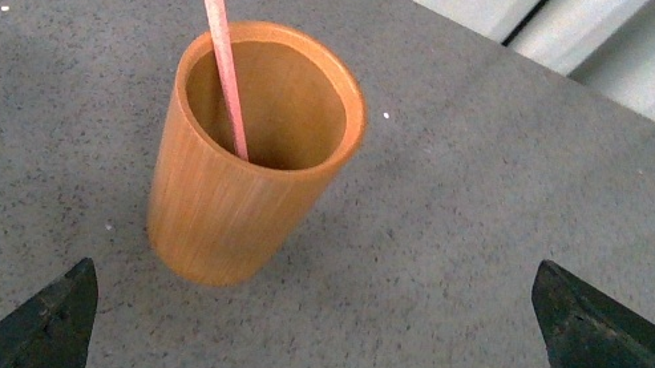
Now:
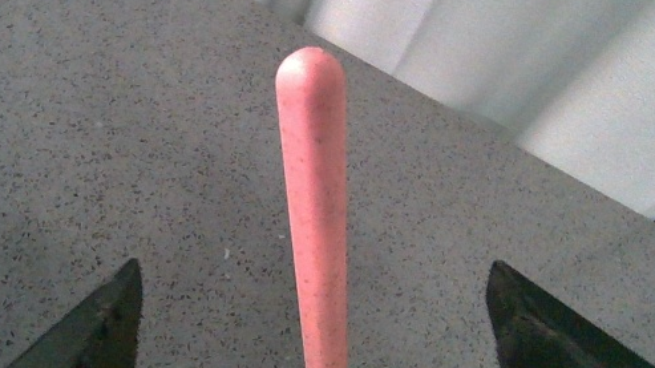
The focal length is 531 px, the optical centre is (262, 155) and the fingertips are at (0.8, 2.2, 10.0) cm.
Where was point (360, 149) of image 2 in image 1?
out of view
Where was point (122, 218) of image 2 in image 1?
[89, 35]
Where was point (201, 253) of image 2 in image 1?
[150, 56]
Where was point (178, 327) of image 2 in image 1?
[138, 100]
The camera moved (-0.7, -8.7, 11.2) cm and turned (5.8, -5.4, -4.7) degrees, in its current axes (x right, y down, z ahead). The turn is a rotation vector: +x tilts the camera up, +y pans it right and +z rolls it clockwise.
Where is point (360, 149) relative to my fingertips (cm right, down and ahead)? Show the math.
In image 1: out of view, so can't triangulate
Depth by eye: about 34.8 cm
Right of the camera = (x - centre x) * depth / focal length = (360 - 262) * 34.8 / 531 = 6.4 cm
Down from the camera = (y - centre y) * depth / focal length = (149 - 155) * 34.8 / 531 = -0.4 cm
Offset = (right, down, depth) - fingertips = (6.4, -0.4, 34.8) - (0.8, 2.2, 10.0) = (5.6, -2.6, 24.8) cm
Is that point where the fingertips would close? no
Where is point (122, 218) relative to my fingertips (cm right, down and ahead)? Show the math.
In image 1: (89, 35)
Lens distortion: small
Corrected for the turn = (89, 35) rotated by (-5.8, 5.4, 4.7) degrees = (153, 82)
Disparity in y = 82 - 218 = -136 px
Pixels from centre = 82 - 155 = -73 px
Depth = (focal length * move down - pixels from centre * move ahead) / disparity = (531 * (-8.7) - (-73) * 11.2) / (-136) = (-4619.7 - (-817.6)) / (-136) = -3802.1 / (-136) = 28.0 cm
Right of the camera = (x - centre x) * depth / focal length = (122 - 262) * 28.0 / 531 = -7.4 cm
Down from the camera = (y - centre y) * depth / focal length = (218 - 155) * 28.0 / 531 = 3.3 cm
Offset = (right, down, depth) - fingertips = (-7.4, 3.3, 28.0) - (0.8, 2.2, 10.0) = (-8.2, 1.1, 18.0) cm
Is that point where the fingertips would close? no
